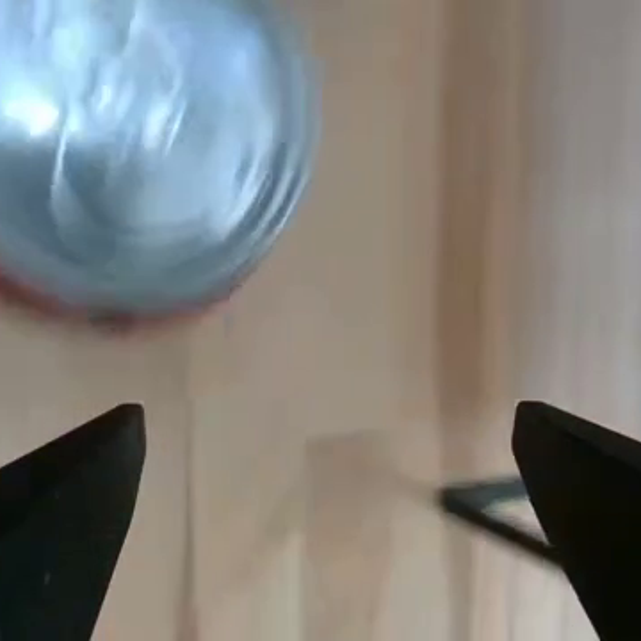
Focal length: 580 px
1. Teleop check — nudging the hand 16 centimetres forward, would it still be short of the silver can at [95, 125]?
No
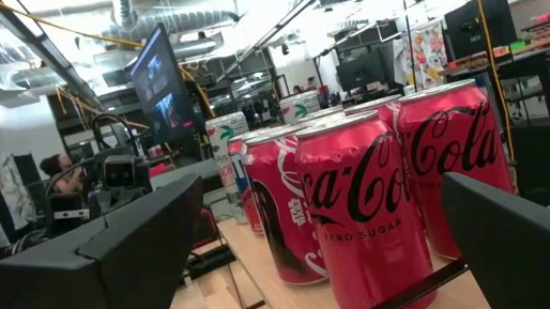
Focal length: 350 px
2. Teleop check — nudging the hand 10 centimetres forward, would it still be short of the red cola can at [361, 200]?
No
